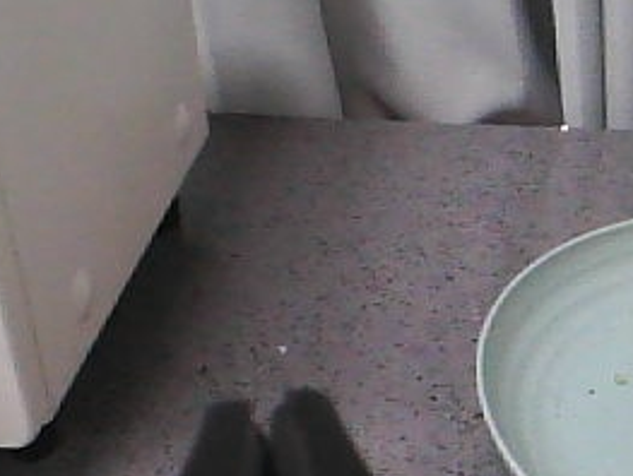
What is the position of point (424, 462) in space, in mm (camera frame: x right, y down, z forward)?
(36, 76, 405)

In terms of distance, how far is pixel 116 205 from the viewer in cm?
41.8

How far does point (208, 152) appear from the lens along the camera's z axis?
0.59 meters

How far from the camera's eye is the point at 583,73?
57.3 centimetres

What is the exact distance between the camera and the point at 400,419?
1.386ft

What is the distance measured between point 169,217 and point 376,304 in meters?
0.11

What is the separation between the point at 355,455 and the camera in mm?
101

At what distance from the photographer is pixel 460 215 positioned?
20.93 inches

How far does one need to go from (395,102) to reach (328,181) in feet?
0.29

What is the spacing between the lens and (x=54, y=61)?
360mm

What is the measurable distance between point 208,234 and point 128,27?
137mm

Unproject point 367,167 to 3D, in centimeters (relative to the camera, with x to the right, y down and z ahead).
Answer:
(2.5, -3.5, 57.4)

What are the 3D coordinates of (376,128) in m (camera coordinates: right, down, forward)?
(0.031, -0.057, 0.605)

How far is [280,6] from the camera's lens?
0.58 m

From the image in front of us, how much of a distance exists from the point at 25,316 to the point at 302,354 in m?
0.13

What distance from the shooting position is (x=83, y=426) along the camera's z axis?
42.9 centimetres

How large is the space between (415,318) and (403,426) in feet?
0.20

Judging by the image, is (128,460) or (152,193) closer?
(128,460)

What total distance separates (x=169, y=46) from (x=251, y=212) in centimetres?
10.9
